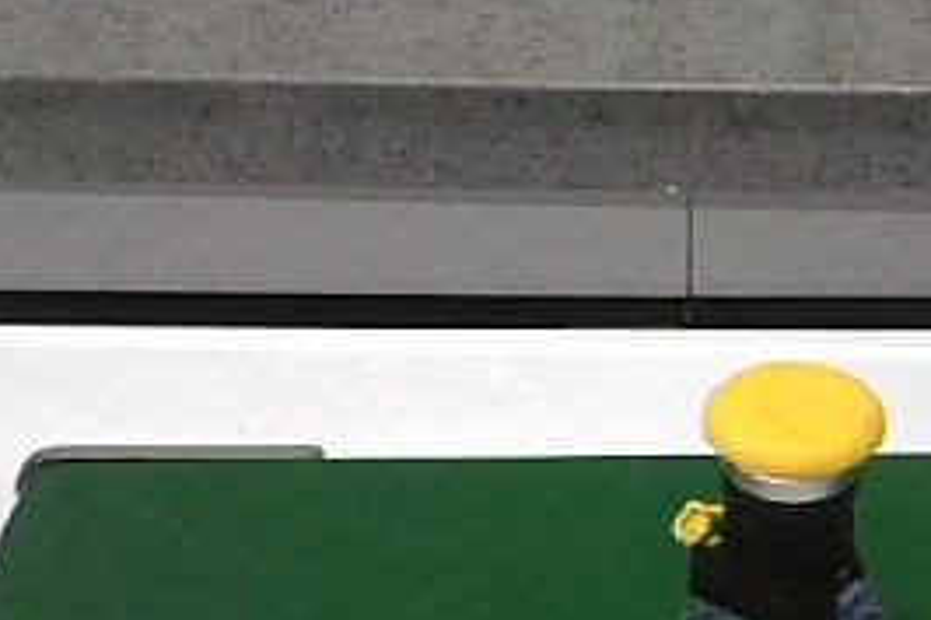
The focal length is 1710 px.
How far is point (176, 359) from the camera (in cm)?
62.0
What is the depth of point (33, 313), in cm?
63.9
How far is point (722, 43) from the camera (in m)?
0.608
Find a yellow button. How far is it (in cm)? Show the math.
Position in the image: (778, 418)
Endpoints: (705, 420), (883, 420)
Size in pixels = 883 - 705 = 178 px
Actual size ≈ 3.6 cm
Distance = focal length × actual size / size in pixels = 1710 × 3.6 / 178 = 34.6 cm
